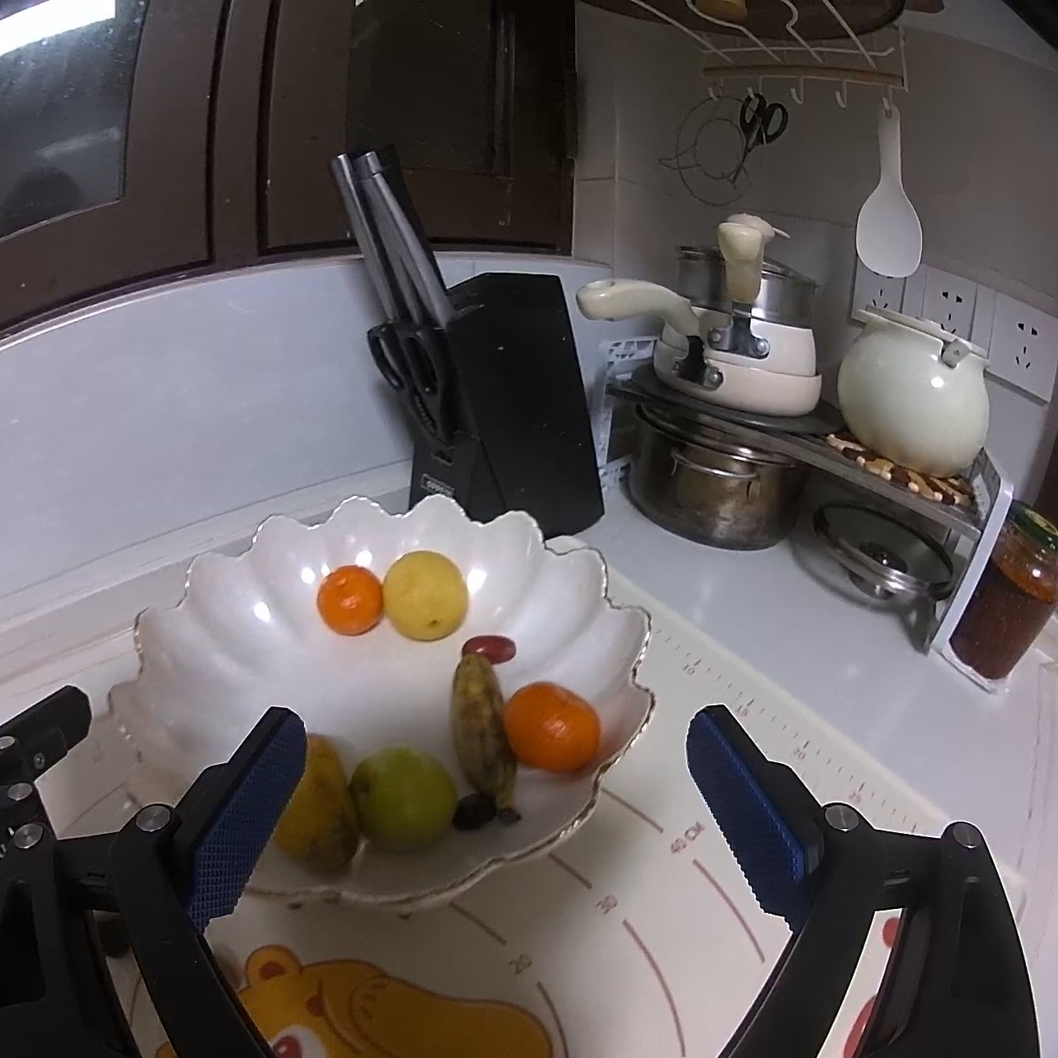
Q1. At a constant speed, which of the knife block seen at (522, 444) or the orange seen at (554, 730) would the camera reach sooner if heading straight for it?
a: the orange
b: the knife block
A1. a

Q2. If I tell someone to run a cable straight from the camera to one object, which needs more cable, the orange seen at (554, 730) or the knife block seen at (522, 444)?
a: the knife block
b: the orange
A2. a

